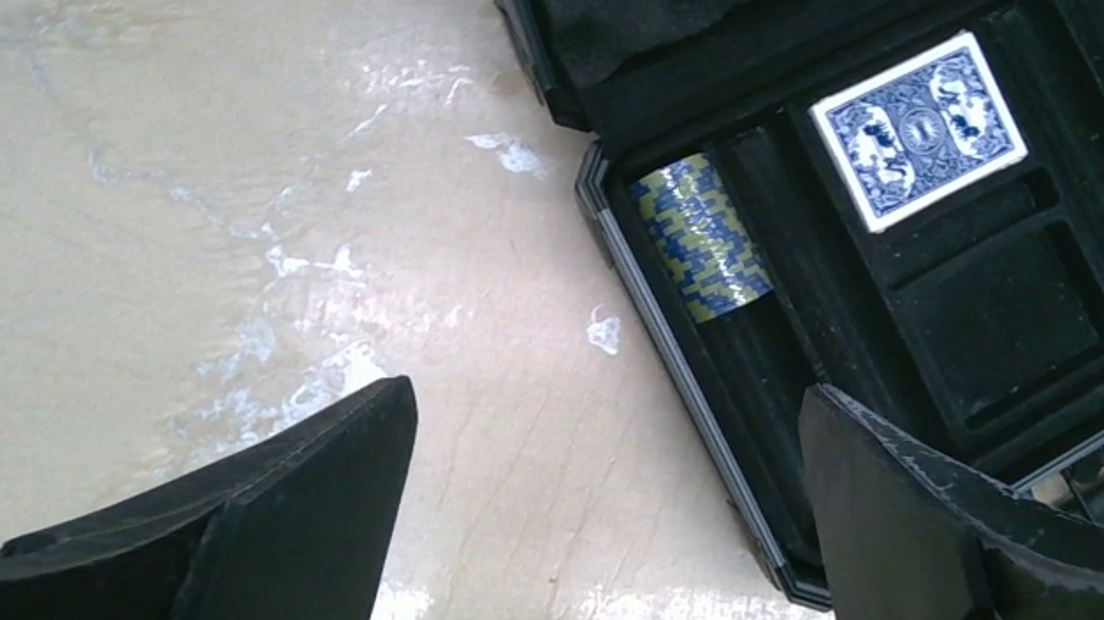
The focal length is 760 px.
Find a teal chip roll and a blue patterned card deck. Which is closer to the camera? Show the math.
Teal chip roll: at (682, 202), depth ≈ 31.6 cm
Blue patterned card deck: at (916, 127), depth ≈ 35.4 cm
Depths: 31.6 < 35.4
Answer: teal chip roll
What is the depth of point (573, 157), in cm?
35.9
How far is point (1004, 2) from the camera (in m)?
0.364
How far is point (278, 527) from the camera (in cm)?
9.1
